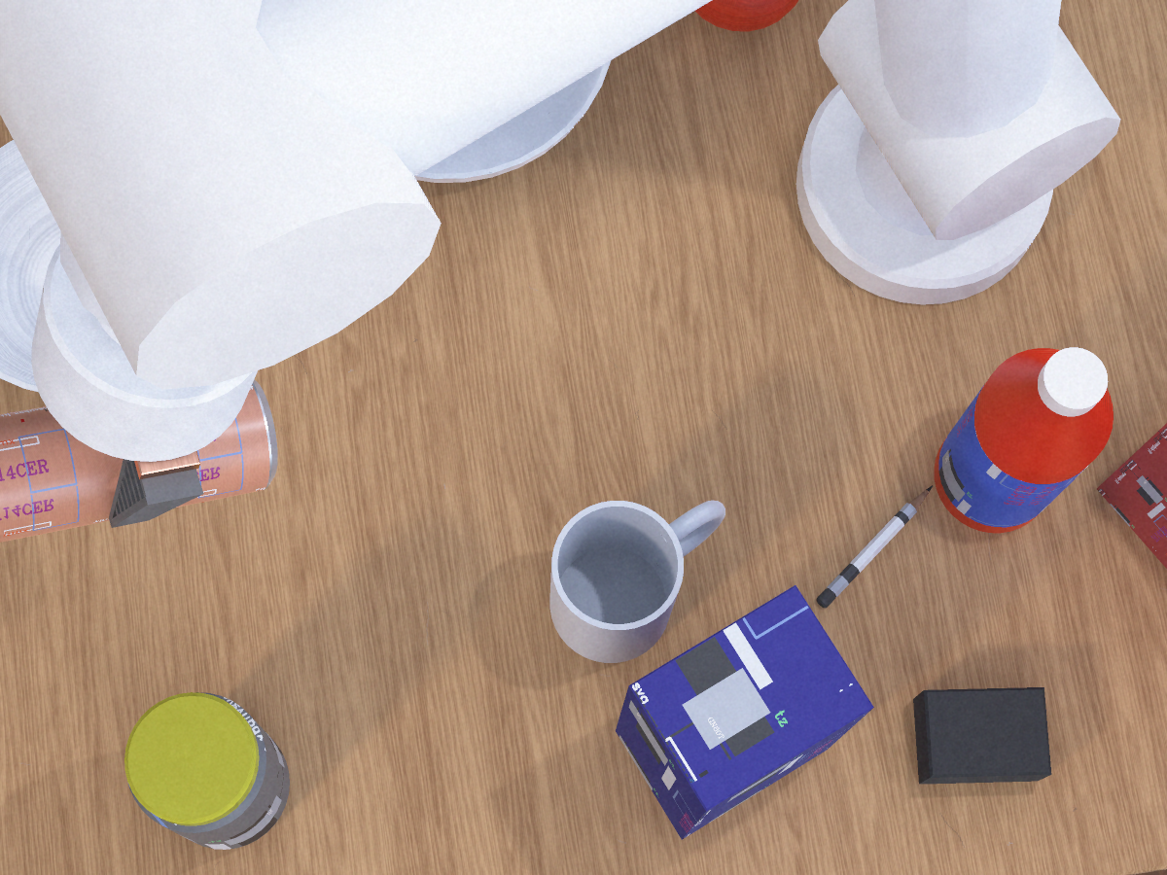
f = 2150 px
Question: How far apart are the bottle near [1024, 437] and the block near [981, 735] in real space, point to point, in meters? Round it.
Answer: 0.17

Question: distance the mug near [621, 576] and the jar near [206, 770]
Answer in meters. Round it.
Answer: 0.26

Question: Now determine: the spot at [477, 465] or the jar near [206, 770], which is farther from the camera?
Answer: spot at [477, 465]

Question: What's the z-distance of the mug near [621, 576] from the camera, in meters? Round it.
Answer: 1.16

